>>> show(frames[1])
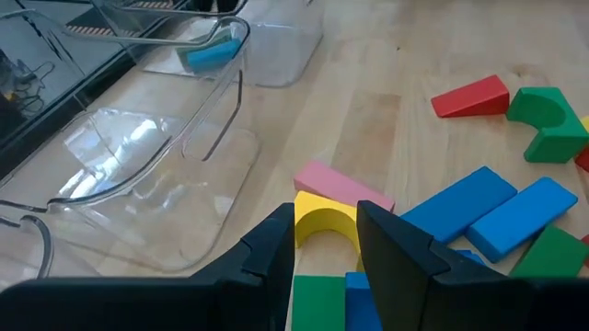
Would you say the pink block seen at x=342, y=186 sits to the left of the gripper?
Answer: no
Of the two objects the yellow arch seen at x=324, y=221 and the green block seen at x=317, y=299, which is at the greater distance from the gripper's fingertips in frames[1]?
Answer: the yellow arch
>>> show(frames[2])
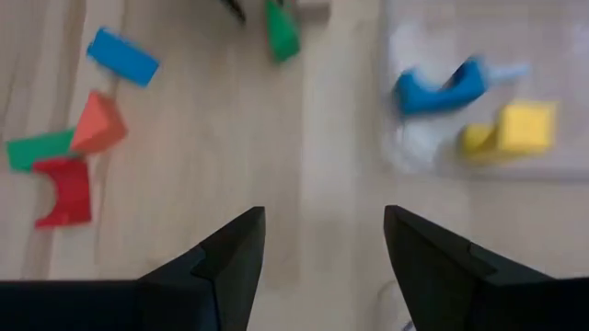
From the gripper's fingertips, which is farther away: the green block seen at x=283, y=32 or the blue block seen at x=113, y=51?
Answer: the blue block
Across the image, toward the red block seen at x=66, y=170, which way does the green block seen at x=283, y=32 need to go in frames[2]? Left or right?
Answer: left
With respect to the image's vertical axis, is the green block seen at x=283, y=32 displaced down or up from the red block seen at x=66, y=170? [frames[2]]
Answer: up
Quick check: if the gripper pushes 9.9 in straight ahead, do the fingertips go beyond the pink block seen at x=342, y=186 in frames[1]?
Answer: yes
